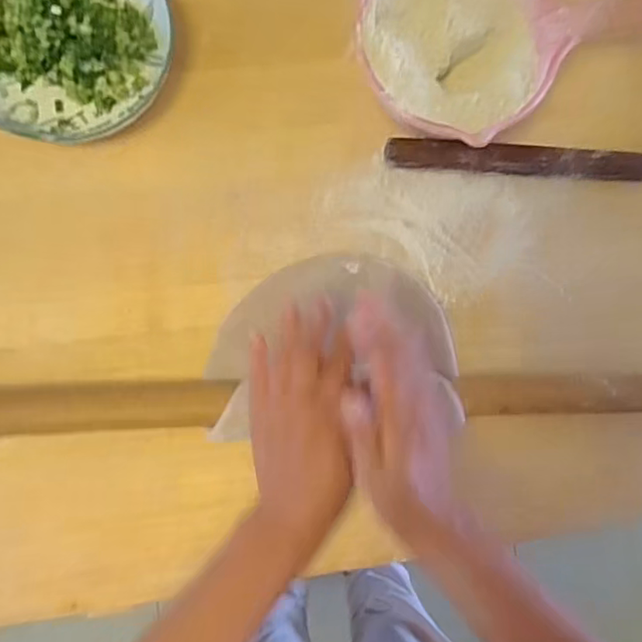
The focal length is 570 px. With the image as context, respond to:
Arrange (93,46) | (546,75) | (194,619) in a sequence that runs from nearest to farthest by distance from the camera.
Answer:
(194,619) → (546,75) → (93,46)

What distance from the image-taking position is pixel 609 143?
506mm

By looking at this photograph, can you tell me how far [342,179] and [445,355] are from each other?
0.179 meters

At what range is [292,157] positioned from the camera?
510 mm

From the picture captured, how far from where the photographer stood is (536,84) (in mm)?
441

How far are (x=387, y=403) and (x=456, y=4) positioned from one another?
320mm

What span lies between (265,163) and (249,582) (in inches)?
13.14

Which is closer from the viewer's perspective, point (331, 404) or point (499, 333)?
point (331, 404)

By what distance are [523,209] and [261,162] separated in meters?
0.239

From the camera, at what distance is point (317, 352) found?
389 millimetres

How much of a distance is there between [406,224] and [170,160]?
0.207m

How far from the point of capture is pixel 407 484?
35.7 centimetres

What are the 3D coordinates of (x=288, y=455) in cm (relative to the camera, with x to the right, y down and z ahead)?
(-2.0, 8.9, 38.2)

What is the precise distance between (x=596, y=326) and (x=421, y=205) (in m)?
0.197

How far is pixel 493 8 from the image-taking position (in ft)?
1.489

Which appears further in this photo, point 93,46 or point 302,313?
point 93,46

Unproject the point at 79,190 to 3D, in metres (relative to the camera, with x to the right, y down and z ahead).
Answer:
(-0.196, -0.108, 0.506)

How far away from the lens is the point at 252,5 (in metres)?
0.510

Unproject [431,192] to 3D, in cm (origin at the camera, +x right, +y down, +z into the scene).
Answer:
(10.1, -11.6, 51.1)

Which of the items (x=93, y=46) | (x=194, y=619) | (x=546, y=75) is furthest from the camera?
(x=93, y=46)

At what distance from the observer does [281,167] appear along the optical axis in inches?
20.07

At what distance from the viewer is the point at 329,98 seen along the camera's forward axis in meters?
0.512

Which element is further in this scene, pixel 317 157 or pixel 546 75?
pixel 317 157
